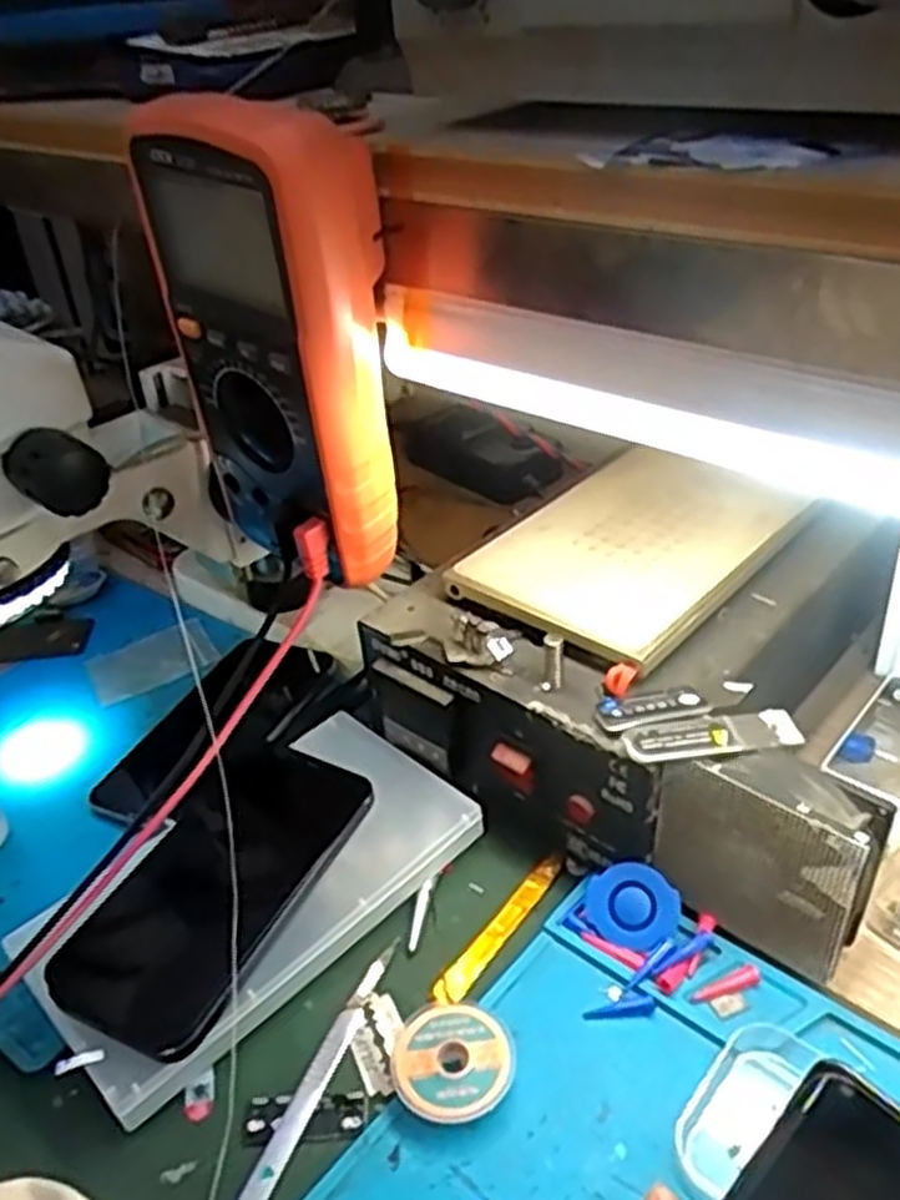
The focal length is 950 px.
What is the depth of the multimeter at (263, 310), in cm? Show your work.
Endpoints: (266, 101), (347, 587)
True span ≈ 18.6 cm
Apparent span = √((347 − 266)² + (587 − 101)²) = 493 px
Depth = focal length × true span ÷ apparent span = 950 × 18.6 ÷ 493 = 35.8 cm
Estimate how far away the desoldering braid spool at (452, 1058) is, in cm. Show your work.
Endpoints: (390, 1064), (515, 1064)
True span ≈ 4.7 cm
Apparent span = 515 − 390 = 125 px
Depth = focal length × true span ÷ apparent span = 950 × 4.7 ÷ 125 = 35.7 cm
